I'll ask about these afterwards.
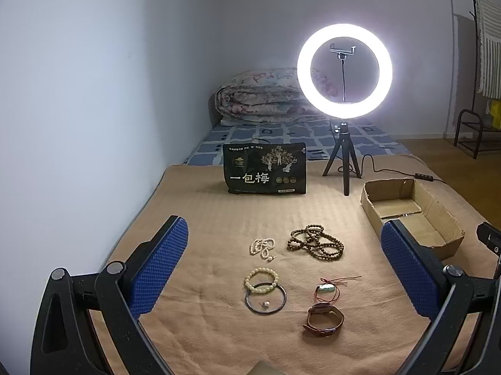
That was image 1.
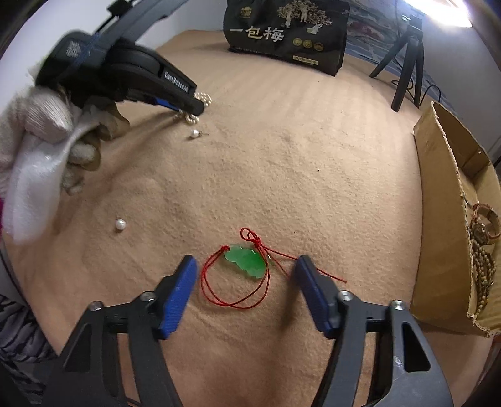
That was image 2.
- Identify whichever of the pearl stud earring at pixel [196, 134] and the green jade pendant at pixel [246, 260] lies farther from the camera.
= pearl stud earring
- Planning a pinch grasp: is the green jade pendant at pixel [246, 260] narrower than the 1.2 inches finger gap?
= yes
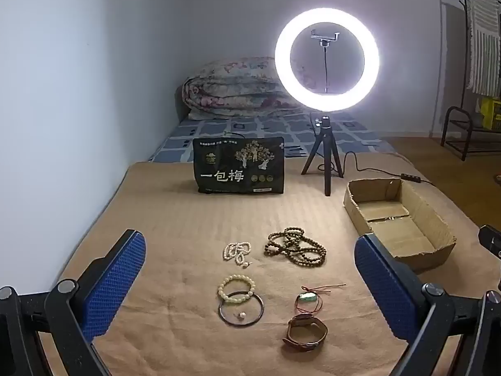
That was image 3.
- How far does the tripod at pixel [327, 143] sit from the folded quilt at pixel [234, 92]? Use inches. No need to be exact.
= 33
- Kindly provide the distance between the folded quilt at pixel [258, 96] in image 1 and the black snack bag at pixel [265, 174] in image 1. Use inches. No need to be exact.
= 32
